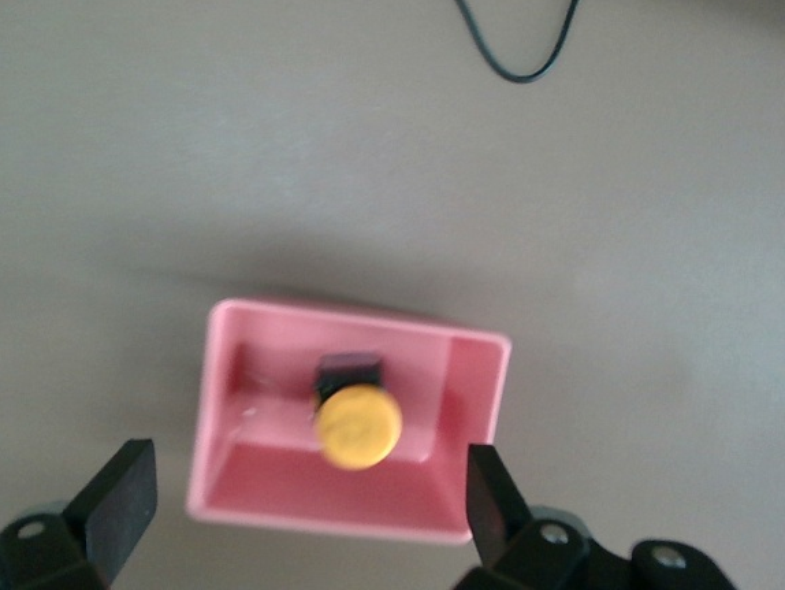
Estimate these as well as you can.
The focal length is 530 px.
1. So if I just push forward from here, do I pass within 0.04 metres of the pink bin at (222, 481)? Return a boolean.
false
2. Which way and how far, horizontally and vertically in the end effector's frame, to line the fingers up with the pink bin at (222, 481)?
left 0.057 metres, down 0.070 metres
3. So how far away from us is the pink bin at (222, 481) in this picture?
0.283 metres
